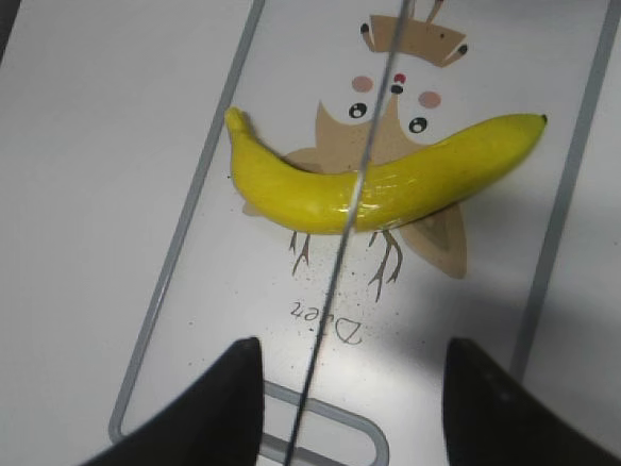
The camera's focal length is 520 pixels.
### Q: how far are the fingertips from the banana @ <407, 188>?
17.3 centimeters.

